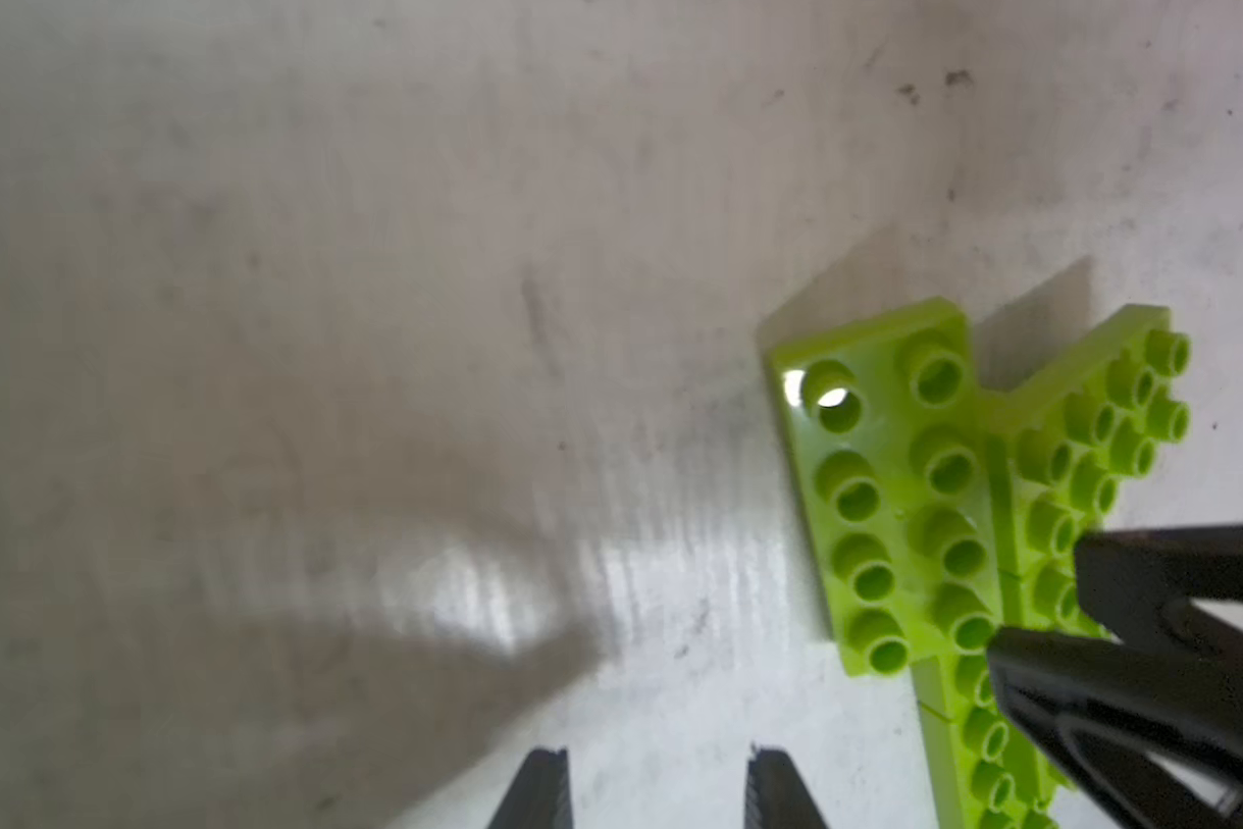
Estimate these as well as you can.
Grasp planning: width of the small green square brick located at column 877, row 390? 3.3 cm
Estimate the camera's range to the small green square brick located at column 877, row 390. 11.7 cm
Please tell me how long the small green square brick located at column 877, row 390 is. 6.6 cm
